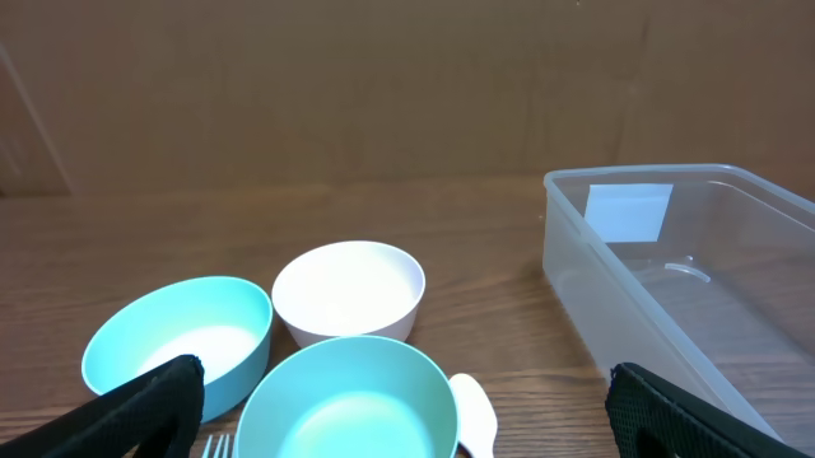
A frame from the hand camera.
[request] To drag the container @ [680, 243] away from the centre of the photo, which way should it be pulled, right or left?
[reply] right
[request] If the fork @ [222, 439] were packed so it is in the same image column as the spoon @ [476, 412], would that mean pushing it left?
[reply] no
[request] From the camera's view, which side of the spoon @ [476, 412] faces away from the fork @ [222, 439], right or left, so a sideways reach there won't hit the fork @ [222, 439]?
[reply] right
